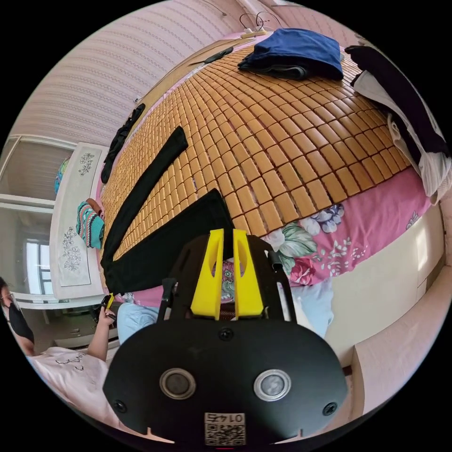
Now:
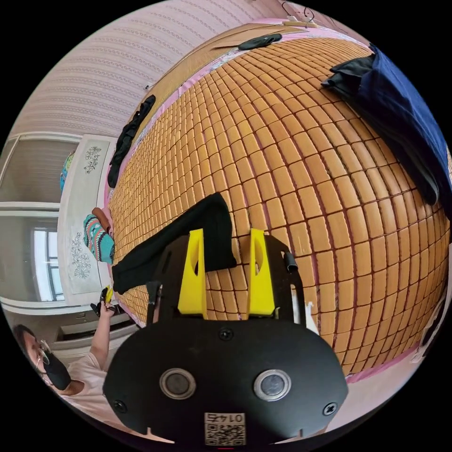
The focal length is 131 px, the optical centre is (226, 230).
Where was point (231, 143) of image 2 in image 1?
[191, 106]
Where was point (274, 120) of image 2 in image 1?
[212, 90]
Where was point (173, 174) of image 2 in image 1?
[158, 135]
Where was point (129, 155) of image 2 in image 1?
[122, 151]
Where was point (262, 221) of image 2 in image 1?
[203, 123]
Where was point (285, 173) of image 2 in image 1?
[214, 104]
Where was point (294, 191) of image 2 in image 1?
[218, 107]
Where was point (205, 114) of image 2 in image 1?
[179, 101]
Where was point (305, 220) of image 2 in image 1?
[223, 112]
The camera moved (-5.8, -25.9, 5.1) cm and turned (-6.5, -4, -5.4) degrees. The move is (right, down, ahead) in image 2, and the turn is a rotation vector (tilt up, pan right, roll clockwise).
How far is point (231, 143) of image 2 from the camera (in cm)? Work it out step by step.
Same point in image 1: (191, 106)
Lens distortion: too large to triangulate
Estimated depth ≈ 18.9 cm
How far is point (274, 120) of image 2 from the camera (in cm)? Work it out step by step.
Same point in image 1: (212, 90)
Lens distortion: too large to triangulate
Estimated depth ≈ 14.7 cm
